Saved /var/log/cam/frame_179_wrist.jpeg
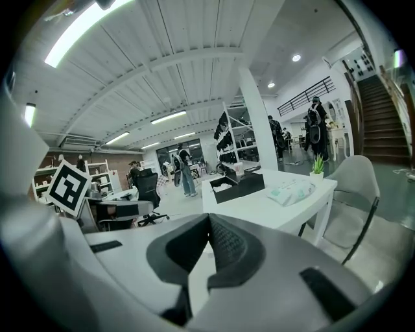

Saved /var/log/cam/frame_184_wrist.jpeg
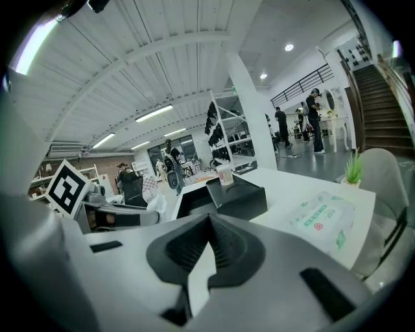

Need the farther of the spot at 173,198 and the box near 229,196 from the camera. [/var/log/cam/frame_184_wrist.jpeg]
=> the spot at 173,198
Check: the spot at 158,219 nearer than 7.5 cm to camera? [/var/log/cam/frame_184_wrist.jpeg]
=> no
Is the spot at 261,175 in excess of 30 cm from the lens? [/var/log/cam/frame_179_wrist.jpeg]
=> yes
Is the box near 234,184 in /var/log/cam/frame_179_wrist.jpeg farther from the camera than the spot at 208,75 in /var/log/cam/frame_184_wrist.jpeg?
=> no
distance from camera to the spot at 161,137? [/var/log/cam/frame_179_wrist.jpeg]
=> approximately 438 cm
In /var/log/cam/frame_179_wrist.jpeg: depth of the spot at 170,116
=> approximately 284 cm
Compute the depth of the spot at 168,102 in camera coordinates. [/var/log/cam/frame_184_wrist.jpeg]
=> approximately 274 cm
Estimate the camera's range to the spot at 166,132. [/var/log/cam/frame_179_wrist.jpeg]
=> approximately 437 cm
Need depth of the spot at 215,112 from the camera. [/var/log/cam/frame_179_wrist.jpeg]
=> approximately 394 cm
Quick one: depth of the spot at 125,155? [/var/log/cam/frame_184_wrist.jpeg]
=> approximately 417 cm
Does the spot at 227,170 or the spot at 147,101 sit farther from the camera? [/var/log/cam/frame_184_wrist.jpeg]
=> the spot at 147,101
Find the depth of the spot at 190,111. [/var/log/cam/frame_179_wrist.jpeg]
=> approximately 326 cm
